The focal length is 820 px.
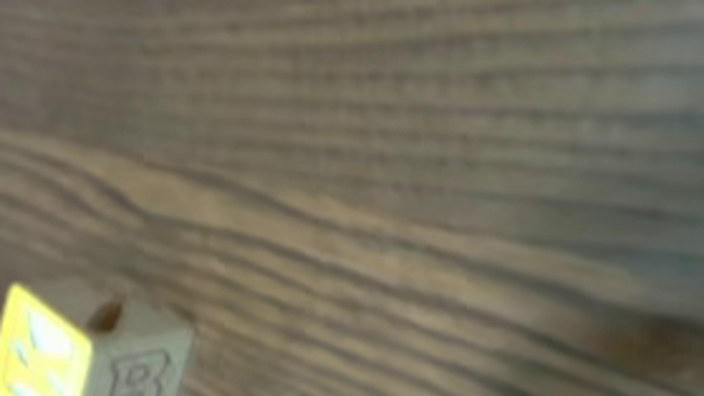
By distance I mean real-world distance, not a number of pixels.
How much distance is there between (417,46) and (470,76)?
0.01 m

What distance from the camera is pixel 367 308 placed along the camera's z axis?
174mm

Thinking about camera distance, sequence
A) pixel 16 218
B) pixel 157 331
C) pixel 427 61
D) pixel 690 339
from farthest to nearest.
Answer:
pixel 16 218
pixel 157 331
pixel 427 61
pixel 690 339

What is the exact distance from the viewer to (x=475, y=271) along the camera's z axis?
159mm

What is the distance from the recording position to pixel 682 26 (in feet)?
0.44

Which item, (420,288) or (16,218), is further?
(16,218)

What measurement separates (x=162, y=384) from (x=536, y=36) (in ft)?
0.40

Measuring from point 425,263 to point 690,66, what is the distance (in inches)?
2.48

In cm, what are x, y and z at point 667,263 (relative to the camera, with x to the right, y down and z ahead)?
(5.5, 1.1, 13.6)

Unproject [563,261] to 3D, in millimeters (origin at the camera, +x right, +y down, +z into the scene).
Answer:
(39, 12, 148)

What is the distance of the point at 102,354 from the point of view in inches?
7.20

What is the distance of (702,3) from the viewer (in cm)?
13.3

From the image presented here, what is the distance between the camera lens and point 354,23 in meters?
0.18

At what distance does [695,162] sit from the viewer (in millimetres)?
134

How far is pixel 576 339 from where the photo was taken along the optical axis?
0.479 ft

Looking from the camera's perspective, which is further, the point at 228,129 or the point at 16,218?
the point at 16,218

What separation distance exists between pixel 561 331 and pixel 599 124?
38 mm

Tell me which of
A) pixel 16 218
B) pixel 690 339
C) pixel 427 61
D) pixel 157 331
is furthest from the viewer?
pixel 16 218

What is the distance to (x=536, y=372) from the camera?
0.494ft

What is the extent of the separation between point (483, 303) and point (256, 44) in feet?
0.26

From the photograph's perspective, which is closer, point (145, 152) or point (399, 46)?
point (399, 46)

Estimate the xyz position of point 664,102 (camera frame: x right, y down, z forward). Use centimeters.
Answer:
(5.4, -1.7, 13.7)

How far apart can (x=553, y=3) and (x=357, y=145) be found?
5.0cm
